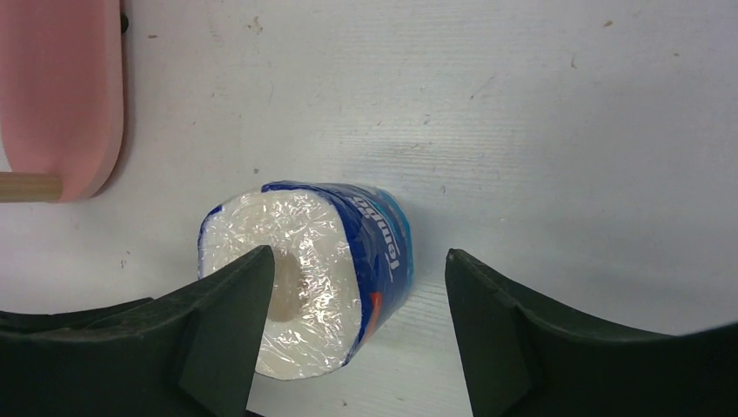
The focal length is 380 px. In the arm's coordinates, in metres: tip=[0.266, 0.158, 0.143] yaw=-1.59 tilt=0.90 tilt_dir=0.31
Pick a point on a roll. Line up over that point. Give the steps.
Roll: at (332, 226)
Where the gripper would land: (432, 226)
Gap right in the image ≈ -0.026 m
Gap up in the image ≈ 0.007 m
Image right, in the arm's axes = (cos(yaw), sin(yaw)) = (cos(-1.59), sin(-1.59)) = (-0.019, -1.000)
Image up, in the arm's axes = (-sin(yaw), cos(yaw)) = (1.000, -0.019)
Move = gap right * image right + gap up * image up = -0.026 * (-0.019, -1.000) + 0.007 * (1.000, -0.019) = (0.007, 0.026) m
Goal = tip + move = (0.266, 0.158) + (0.007, 0.026) = (0.273, 0.184) m
Distance to move = sqrt(0.007^2 + 0.026^2) = 0.027 m
Lined up before the move (within 0.02 m)? 0.027 >= 0.02, so no
